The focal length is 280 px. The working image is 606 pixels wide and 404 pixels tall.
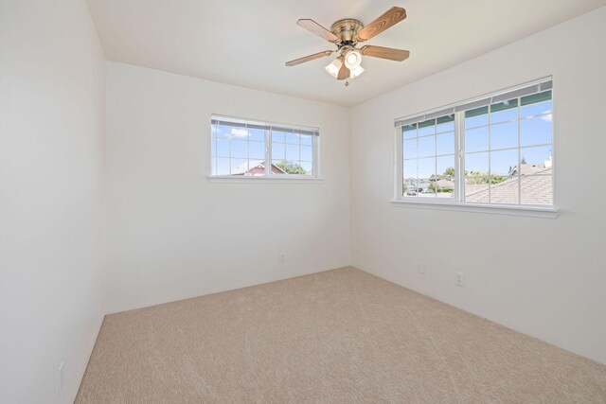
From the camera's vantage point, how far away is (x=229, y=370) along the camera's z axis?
6.03 ft

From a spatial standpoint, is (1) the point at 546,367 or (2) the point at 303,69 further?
(2) the point at 303,69

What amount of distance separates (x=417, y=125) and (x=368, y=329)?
232 centimetres

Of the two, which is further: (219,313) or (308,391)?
(219,313)

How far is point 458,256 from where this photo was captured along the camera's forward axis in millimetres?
2779

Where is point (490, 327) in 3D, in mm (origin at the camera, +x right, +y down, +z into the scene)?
(1595, 1074, 2375)

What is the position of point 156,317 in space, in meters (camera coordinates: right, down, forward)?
(-1.35, 1.07, 2.58)

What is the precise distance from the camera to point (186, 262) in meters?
3.02

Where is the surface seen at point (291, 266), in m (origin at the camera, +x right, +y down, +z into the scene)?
(-0.16, 0.85, 3.70)

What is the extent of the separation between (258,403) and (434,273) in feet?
7.33

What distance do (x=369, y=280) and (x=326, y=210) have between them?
3.63 feet

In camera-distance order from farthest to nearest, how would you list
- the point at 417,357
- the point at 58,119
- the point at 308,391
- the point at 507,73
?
the point at 507,73 > the point at 417,357 > the point at 308,391 > the point at 58,119

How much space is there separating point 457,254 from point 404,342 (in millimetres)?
1146

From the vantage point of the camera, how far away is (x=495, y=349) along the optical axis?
206 cm

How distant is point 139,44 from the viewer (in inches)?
92.3

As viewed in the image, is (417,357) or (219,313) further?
(219,313)

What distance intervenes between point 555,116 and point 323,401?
2602 millimetres

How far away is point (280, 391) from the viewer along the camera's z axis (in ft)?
5.43

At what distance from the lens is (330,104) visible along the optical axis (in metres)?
3.97

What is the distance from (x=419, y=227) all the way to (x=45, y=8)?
10.9ft

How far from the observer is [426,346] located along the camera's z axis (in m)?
2.10

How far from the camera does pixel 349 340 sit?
2.20 meters

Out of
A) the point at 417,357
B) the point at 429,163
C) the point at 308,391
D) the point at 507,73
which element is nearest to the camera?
the point at 308,391
